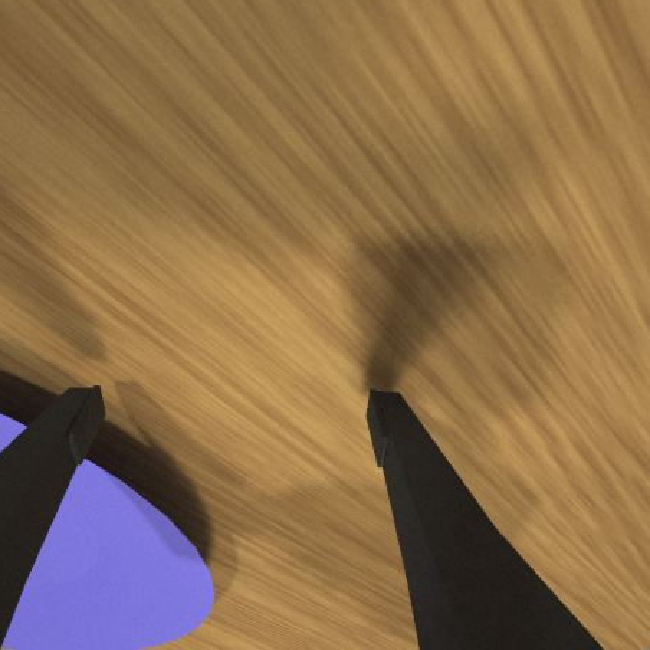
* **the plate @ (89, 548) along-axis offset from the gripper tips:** 3.1cm
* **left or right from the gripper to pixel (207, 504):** left
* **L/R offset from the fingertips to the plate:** left by 7.6cm
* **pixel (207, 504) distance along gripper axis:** 2.3cm
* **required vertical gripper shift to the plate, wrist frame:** down by 11.2cm
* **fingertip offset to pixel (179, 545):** left by 2.6cm, down by 7.2cm, forward by 0.5cm
